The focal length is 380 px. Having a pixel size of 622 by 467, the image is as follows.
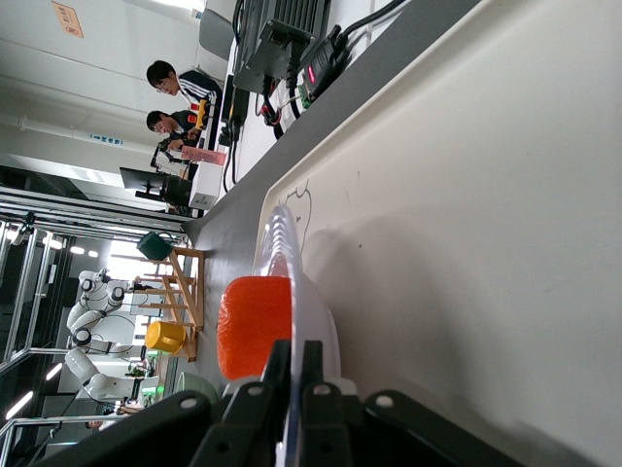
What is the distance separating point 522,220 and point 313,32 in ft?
1.11

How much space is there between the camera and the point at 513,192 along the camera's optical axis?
13.2cm

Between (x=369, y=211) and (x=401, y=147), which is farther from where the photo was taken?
(x=369, y=211)

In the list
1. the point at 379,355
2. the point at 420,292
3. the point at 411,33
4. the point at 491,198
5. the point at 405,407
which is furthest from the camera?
the point at 411,33

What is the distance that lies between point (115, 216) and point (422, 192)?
4.348ft

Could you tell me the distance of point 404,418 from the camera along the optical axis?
0.10m

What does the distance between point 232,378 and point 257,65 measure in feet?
1.31

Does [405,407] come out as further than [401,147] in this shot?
No

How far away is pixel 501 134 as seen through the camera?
0.461 ft

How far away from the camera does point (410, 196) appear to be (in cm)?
18.9

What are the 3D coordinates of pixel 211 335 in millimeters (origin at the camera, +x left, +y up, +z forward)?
(195, -190, 711)

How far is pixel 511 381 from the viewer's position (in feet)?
0.39

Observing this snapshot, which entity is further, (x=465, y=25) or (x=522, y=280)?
(x=465, y=25)

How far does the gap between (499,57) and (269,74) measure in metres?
0.40

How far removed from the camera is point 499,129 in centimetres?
14.2

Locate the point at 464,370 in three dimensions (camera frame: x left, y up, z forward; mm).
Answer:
(-55, -50, 139)

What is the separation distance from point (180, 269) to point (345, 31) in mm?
818

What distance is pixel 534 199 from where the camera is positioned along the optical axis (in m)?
0.12

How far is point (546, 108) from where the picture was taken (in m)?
0.12

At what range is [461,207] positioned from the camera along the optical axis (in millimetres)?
154

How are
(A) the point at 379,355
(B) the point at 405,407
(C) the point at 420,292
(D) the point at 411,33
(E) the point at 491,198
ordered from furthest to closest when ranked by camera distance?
(D) the point at 411,33
(A) the point at 379,355
(C) the point at 420,292
(E) the point at 491,198
(B) the point at 405,407

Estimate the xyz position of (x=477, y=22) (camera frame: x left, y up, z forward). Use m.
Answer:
(-0.067, 0.086, 0.152)

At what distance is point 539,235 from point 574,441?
5.9cm
